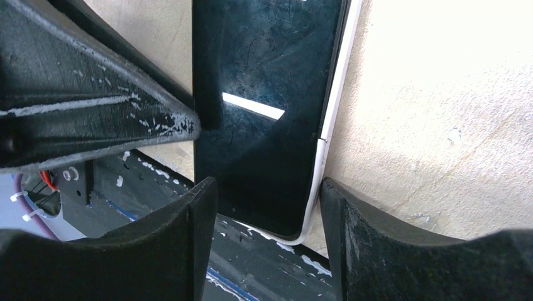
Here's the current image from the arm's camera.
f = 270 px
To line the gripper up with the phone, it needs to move 2 millimeters right.
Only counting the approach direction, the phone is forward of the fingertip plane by 38 millimeters.
